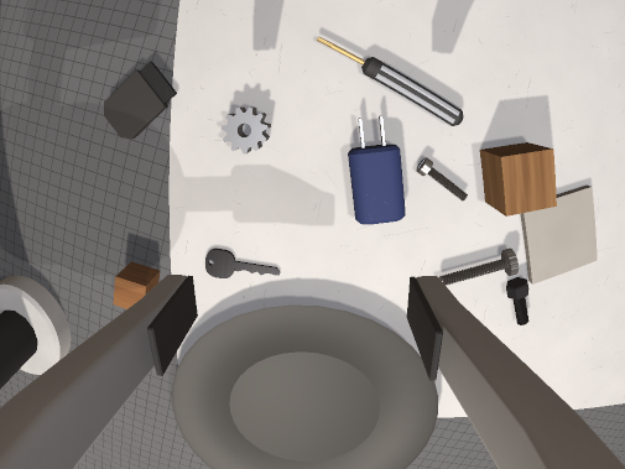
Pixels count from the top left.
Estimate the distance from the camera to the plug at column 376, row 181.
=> 24.6 cm
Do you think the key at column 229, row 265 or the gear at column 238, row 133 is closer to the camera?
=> the gear
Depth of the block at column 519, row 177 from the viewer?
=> 22.7 cm
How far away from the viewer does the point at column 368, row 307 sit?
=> 29.5 cm
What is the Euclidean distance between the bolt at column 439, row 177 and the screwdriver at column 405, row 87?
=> 6.1 cm
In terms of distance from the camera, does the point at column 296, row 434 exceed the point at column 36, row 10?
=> yep
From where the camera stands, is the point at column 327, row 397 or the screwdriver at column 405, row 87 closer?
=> the screwdriver at column 405, row 87
